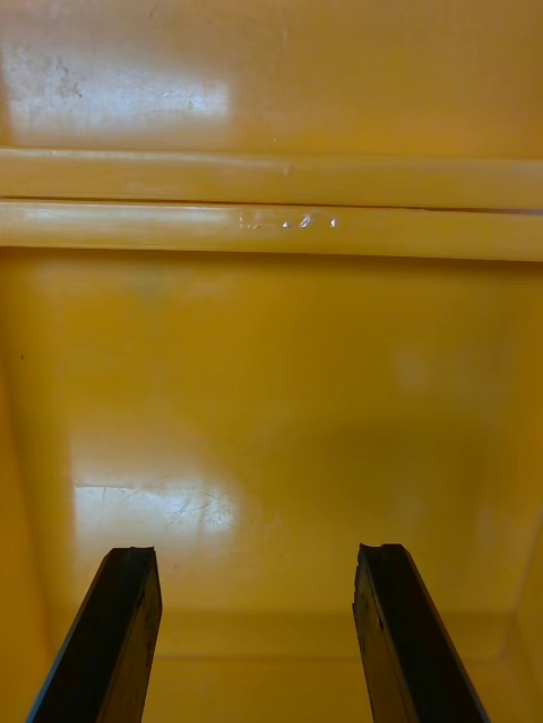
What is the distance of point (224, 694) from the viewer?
27.4 cm

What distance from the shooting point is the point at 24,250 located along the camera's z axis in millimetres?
152

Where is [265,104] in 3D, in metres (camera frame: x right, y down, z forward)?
(0.002, -0.106, 0.191)

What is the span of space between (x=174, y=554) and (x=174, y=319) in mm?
144

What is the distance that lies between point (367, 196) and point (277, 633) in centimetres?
27.2

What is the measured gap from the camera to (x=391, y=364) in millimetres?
227

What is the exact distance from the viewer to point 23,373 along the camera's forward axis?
227 mm

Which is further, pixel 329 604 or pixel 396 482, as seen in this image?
pixel 329 604

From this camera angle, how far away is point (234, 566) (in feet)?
0.873

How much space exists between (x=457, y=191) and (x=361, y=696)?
29.6 centimetres

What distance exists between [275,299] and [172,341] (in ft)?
0.182

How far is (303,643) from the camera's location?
0.285 m

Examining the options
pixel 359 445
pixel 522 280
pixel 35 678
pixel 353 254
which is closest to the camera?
pixel 353 254

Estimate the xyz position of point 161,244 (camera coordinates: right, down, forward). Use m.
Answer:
(-0.033, -0.035, 0.147)

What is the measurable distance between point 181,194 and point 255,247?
0.095ft

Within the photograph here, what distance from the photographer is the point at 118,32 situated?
0.596 ft

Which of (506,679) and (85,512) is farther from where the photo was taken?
(506,679)

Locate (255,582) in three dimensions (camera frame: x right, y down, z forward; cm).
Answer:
(-0.3, 14.2, 27.0)

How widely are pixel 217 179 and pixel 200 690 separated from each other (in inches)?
11.84

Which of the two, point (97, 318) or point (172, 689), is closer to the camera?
point (97, 318)

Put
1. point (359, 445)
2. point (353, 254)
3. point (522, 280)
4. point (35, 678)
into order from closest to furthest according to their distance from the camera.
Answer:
point (353, 254), point (522, 280), point (359, 445), point (35, 678)

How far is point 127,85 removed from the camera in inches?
7.40

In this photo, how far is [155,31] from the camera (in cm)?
18.2
